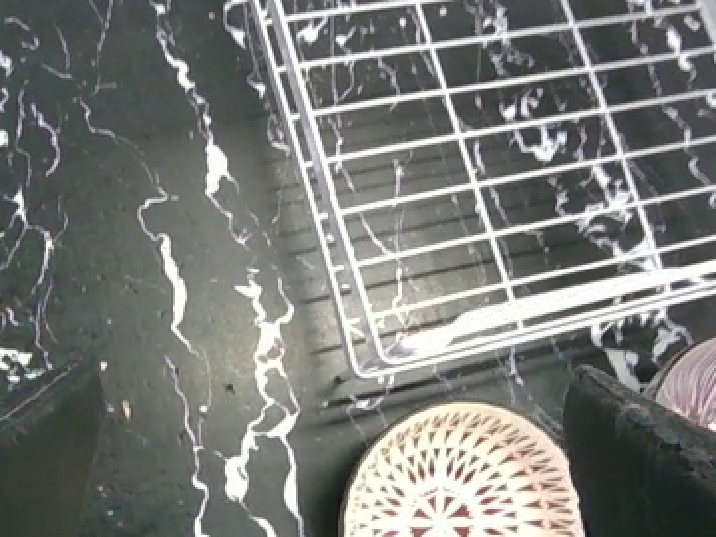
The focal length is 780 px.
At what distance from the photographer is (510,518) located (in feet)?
1.250

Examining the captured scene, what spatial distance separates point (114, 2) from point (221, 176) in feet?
0.383

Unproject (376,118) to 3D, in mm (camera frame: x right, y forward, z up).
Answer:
(10, 443, 85)

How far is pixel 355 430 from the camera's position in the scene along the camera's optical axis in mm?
398

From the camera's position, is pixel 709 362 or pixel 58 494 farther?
pixel 709 362

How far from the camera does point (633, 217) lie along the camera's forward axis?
459 millimetres

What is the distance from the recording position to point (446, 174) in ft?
1.453

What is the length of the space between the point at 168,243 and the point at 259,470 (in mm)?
125

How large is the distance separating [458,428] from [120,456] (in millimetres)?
163

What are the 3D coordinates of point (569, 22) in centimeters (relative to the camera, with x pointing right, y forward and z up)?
(13.0, 48.4, 15.1)

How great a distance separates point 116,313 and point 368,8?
22.8 cm

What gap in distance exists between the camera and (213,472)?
0.379 metres

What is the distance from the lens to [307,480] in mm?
387

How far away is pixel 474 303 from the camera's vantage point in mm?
427

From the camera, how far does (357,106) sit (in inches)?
17.37

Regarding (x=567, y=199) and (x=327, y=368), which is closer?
(x=327, y=368)

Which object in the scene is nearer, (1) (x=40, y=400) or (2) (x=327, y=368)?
(1) (x=40, y=400)

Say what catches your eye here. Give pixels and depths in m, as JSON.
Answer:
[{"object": "white-lattice bowl", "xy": [468, 534], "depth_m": 0.382}]
